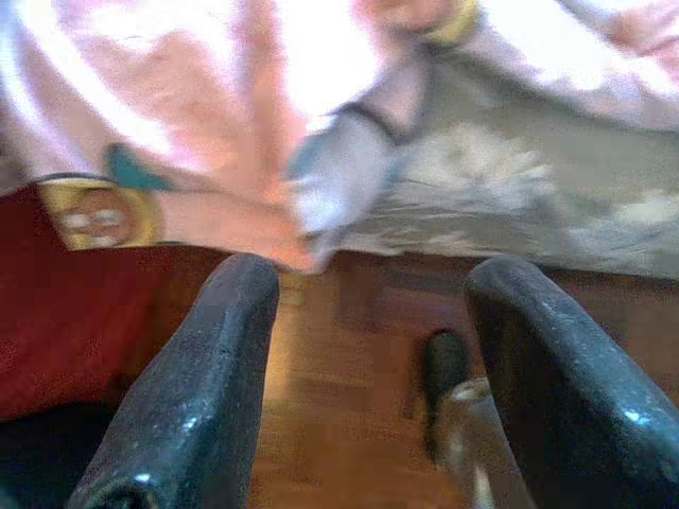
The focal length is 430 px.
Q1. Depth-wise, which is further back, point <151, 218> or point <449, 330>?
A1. Point <449, 330>

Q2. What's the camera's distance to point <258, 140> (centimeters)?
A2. 24.2 cm

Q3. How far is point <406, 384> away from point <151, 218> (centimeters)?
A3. 50.6 cm

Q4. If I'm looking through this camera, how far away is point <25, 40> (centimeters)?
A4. 23.2 cm

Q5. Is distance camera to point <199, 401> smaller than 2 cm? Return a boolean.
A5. False

